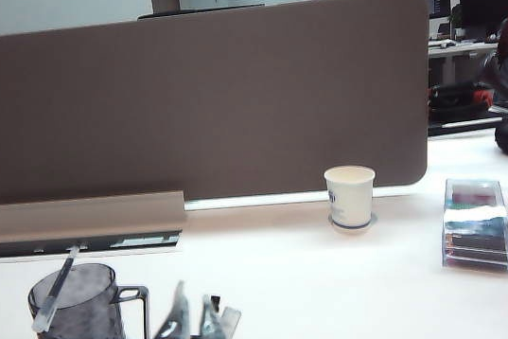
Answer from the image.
The real-world length of the paper cup @ x=348, y=181 comes to approximately 9.5 cm.
In reality, the paper cup @ x=348, y=181 is 5.9 cm wide.
In this image, the depth of the paper cup @ x=348, y=181 is roughly 62.2 cm.
